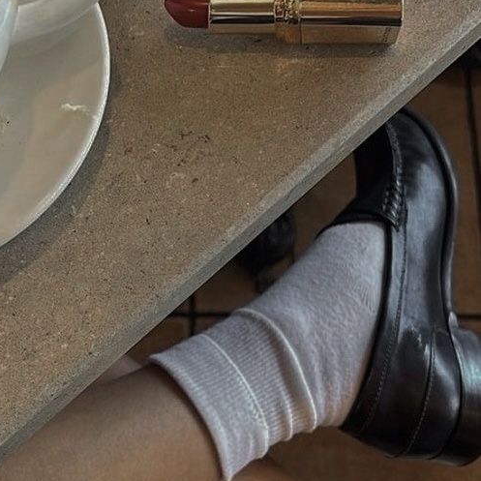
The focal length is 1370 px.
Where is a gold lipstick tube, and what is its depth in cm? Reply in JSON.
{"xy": [313, 11], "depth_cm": 48.4}
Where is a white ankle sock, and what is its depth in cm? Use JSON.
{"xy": [288, 349], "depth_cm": 64.7}
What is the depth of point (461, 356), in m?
0.686
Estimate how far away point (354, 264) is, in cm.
67.6
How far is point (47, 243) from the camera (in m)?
0.475
